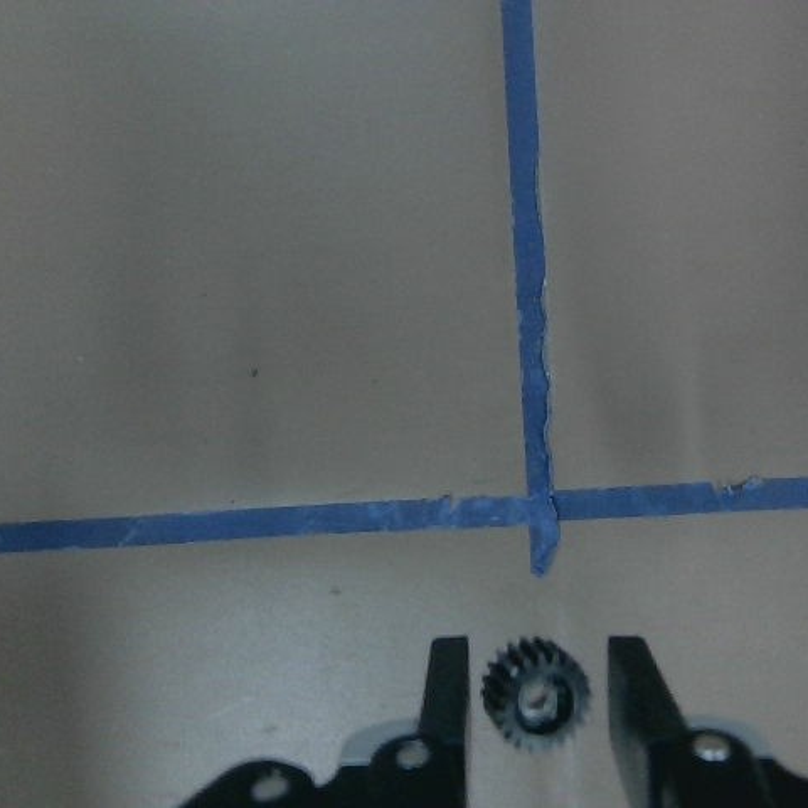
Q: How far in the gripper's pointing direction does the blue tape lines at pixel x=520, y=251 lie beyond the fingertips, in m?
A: 0.106 m along the approach axis.
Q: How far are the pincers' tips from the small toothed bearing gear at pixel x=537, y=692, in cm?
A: Distance is 0.5 cm.
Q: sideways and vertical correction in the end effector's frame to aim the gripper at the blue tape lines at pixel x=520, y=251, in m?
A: Go 0.001 m to the right and 0.096 m up.
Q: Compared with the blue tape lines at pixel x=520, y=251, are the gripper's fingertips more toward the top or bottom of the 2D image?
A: The gripper's fingertips are nearer the bottom of the 2D image than the blue tape lines at pixel x=520, y=251.
